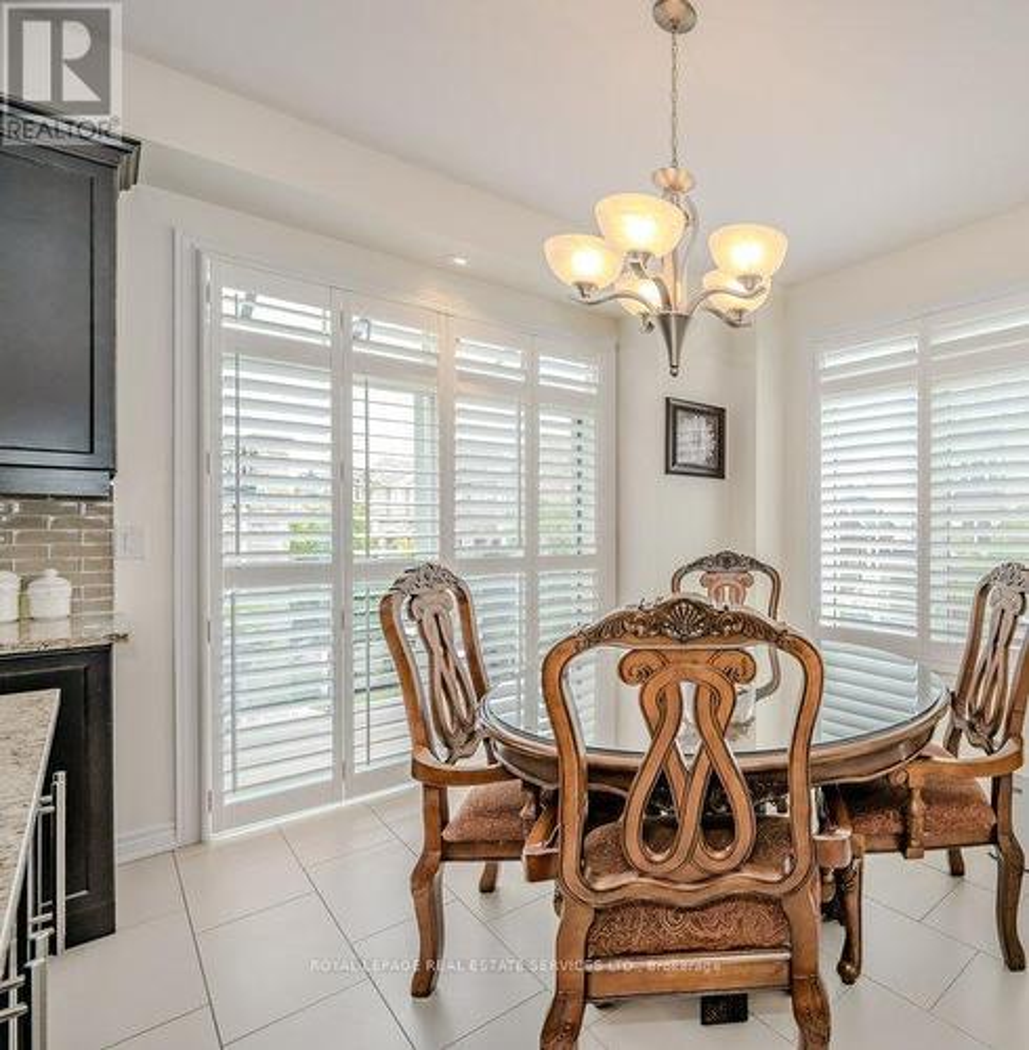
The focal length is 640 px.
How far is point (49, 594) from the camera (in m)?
2.106
